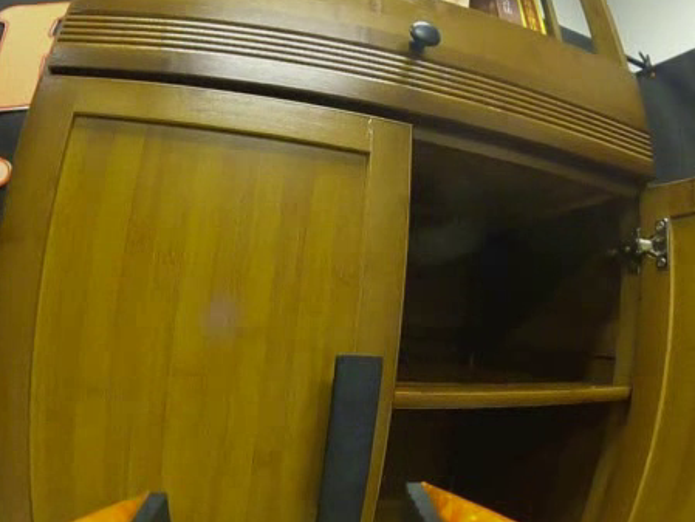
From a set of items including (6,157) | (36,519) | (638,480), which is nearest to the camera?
(36,519)

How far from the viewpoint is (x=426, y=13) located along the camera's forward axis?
28.6cm

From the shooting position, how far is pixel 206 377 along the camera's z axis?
220 mm

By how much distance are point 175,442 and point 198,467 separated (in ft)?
0.061

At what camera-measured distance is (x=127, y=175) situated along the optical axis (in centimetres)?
21.7

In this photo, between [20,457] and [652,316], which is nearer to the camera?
[20,457]

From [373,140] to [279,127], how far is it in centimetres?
5.1

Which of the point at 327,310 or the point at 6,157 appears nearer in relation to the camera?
the point at 327,310

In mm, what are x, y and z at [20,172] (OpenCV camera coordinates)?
(-154, -50, 195)

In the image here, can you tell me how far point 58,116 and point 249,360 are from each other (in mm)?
168

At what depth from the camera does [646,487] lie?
0.250m

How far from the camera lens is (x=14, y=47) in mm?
741

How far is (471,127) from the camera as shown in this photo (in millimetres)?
276

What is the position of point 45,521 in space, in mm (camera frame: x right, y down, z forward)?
(-145, 148, 179)

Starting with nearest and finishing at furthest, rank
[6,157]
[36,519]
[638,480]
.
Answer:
[36,519], [638,480], [6,157]

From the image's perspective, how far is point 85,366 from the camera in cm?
19.9

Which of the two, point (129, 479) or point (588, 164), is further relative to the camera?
point (588, 164)

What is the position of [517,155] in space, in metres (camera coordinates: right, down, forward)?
(0.106, -0.073, 0.288)

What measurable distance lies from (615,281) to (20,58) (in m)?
1.043

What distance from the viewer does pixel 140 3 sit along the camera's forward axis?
23.3cm

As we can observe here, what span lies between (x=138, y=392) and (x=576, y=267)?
0.338 m

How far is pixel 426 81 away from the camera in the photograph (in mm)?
273

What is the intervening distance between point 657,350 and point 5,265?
37.4 centimetres
